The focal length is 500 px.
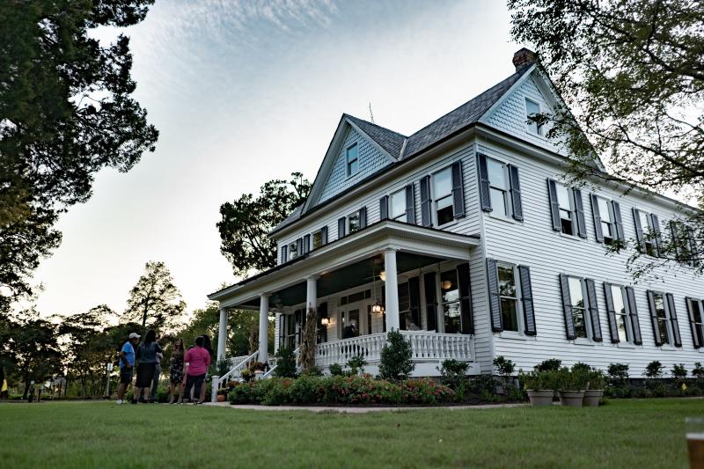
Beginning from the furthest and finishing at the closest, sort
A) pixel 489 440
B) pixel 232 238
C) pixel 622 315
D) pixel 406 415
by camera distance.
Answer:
1. pixel 232 238
2. pixel 622 315
3. pixel 406 415
4. pixel 489 440

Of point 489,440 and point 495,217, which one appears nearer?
point 489,440

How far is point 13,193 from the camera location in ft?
36.3

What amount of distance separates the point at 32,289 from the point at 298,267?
15.6 metres

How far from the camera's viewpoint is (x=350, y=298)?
1825 cm

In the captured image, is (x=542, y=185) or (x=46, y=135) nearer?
(x=46, y=135)

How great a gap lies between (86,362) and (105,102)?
30364mm

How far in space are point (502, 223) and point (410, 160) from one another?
3.40 meters

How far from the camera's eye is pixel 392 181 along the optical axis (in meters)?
16.4

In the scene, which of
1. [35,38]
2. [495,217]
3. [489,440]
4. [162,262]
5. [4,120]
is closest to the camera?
[489,440]

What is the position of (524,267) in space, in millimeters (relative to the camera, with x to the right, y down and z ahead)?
(4690, 912, 13602)

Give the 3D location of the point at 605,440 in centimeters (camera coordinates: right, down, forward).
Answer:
(202, 164, 397)

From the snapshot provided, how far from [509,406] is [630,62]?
249 inches

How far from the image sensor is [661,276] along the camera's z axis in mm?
17859

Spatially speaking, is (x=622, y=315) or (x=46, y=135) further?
(x=622, y=315)

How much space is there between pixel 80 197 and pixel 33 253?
8.11m

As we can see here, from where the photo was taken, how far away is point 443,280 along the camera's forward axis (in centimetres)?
1409

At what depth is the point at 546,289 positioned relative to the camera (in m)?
14.1

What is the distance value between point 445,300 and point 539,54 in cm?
694

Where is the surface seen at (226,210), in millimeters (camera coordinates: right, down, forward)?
(-8137, -1542, 32375)

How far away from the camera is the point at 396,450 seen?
11.4 feet

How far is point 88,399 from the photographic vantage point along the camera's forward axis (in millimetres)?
25484

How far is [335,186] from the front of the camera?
1994cm
